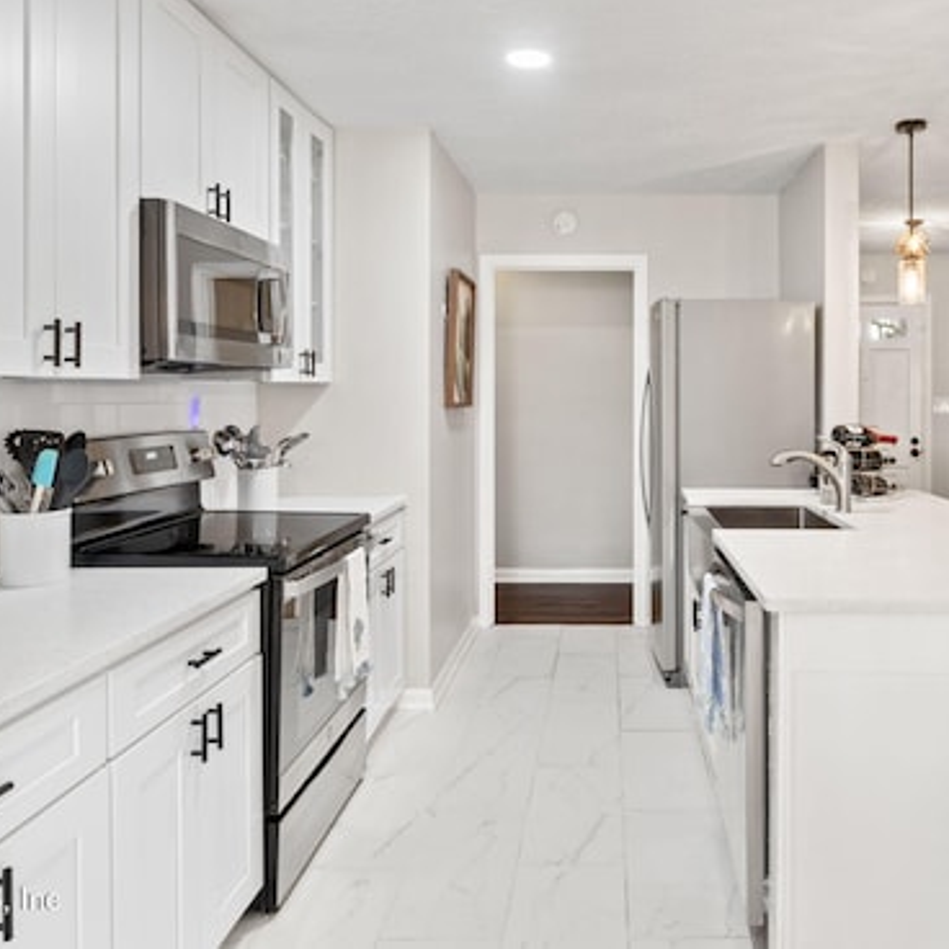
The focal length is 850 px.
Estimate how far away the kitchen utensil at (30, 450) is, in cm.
206.6
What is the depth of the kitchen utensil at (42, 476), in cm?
195.4
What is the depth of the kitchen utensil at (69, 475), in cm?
205.3
